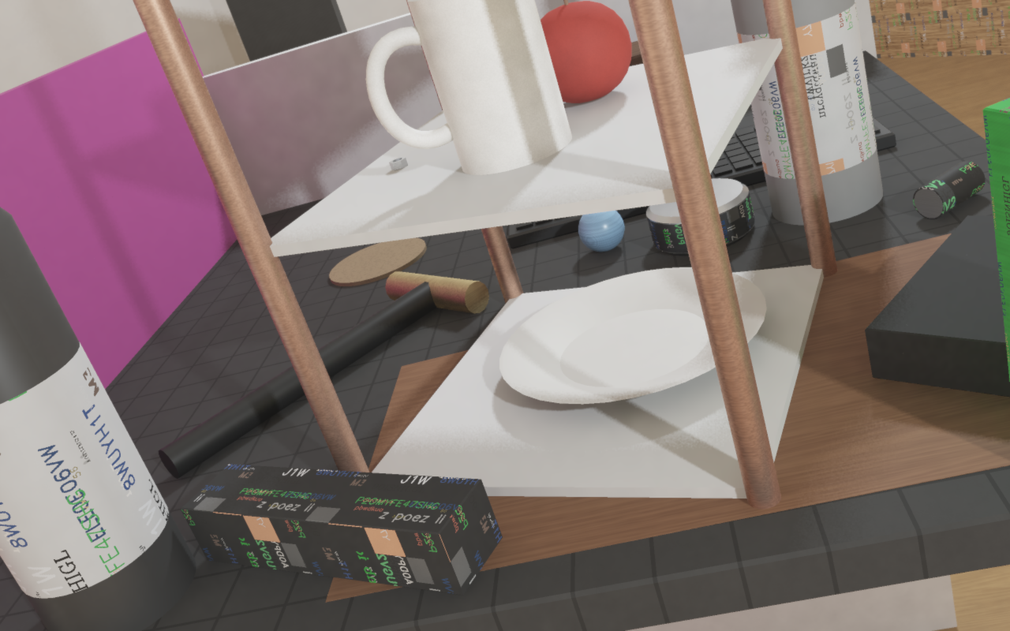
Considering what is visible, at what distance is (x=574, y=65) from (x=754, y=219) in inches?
11.14

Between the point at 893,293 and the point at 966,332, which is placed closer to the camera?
the point at 966,332

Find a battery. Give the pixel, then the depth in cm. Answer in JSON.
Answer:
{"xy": [948, 190], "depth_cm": 71.3}

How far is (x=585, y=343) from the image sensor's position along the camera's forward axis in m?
0.687

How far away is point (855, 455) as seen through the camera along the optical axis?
50.7 centimetres

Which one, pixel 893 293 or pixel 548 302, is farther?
pixel 548 302

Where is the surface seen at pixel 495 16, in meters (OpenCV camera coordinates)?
(-0.005, -0.154, 0.505)

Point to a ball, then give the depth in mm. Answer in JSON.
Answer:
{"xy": [601, 230], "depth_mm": 833}

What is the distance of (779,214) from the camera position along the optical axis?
2.630ft

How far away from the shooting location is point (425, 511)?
1.653ft

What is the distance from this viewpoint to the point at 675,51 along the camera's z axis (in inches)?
15.73

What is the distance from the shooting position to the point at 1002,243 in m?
0.423

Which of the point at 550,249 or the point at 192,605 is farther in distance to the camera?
the point at 550,249

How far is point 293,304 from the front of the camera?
557 millimetres

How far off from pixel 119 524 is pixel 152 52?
780mm

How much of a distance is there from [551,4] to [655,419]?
752mm

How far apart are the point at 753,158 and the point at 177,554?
60.8 centimetres

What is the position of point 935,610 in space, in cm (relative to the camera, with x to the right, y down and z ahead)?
(67.6, 46.3, 154.4)

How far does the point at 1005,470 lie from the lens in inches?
18.31
